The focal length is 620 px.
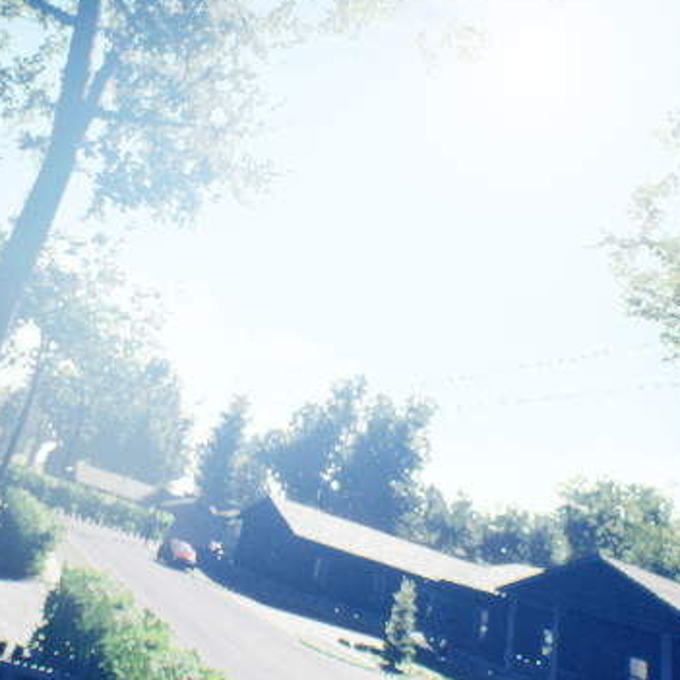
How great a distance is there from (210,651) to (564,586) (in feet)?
54.8

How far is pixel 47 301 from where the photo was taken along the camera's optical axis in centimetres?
5047

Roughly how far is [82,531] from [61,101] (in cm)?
4774

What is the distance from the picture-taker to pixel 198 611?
93.6 feet

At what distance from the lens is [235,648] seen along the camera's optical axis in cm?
2270

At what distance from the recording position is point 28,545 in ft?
72.8

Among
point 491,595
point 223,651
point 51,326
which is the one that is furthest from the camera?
point 51,326

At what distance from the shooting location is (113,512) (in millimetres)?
69114

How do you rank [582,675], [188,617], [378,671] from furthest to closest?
[582,675], [378,671], [188,617]

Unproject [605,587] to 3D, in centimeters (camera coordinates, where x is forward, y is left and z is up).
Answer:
(2867, -1039, -956)

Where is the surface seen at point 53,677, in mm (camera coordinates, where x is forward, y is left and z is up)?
(8846, 3937, -4421)

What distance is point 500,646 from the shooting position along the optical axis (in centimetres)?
3888

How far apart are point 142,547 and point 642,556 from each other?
61740 millimetres

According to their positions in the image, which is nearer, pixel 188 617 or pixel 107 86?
pixel 107 86

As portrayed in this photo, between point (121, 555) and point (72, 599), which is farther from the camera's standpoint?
point (121, 555)

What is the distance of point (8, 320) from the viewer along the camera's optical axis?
9.36 metres

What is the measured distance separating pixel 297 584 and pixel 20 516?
24420 mm

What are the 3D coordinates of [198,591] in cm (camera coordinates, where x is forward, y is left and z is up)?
(3592, 804, -1325)

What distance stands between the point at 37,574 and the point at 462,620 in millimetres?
27495

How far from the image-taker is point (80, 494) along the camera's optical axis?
69.9m

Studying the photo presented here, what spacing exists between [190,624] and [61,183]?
19.2 meters

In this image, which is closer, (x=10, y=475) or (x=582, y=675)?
(x=582, y=675)

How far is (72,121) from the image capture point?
9934 mm
